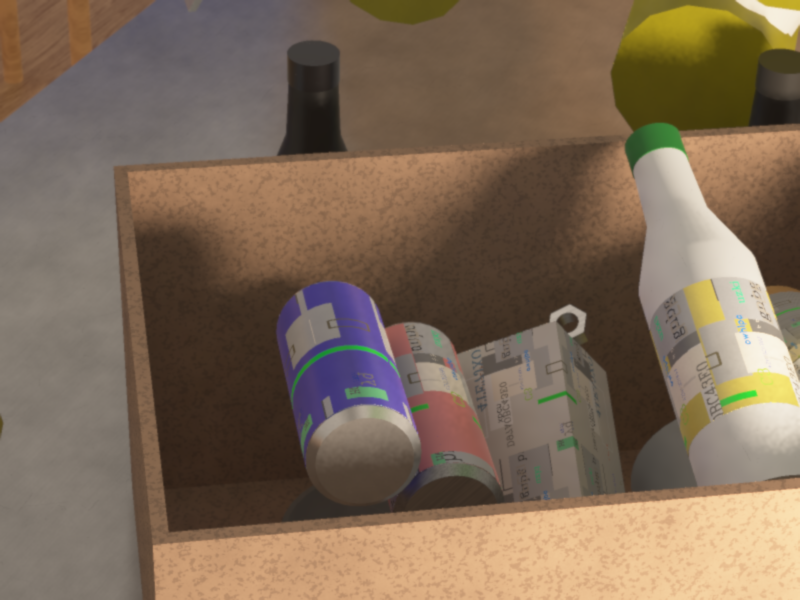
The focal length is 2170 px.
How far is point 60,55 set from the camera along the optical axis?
3288 millimetres

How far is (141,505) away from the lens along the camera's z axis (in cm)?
105.2

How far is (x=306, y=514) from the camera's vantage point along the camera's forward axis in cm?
121.3

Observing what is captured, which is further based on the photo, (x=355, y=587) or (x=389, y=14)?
(x=389, y=14)

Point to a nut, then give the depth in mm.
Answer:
(573,316), 1152 mm

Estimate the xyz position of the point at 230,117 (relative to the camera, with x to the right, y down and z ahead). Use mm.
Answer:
(-126, -136, 1614)

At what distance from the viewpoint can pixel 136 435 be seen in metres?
1.052

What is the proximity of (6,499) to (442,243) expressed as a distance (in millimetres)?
297

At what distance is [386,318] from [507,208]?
0.094 metres

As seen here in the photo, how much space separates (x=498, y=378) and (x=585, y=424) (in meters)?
0.051

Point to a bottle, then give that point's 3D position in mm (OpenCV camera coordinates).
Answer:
(712, 326), at (148, 13, 1023)

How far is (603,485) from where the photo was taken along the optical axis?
1105mm

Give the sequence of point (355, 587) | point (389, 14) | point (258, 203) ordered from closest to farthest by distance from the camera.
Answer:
1. point (355, 587)
2. point (258, 203)
3. point (389, 14)

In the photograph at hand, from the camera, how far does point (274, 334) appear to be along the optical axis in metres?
1.207

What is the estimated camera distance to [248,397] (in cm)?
123.0

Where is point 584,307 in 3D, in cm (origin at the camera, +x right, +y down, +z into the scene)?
(10.5, 0.4, 123.2)

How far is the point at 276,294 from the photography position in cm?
119.2

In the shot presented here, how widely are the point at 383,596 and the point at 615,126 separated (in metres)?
0.751

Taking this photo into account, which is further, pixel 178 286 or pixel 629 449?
pixel 629 449
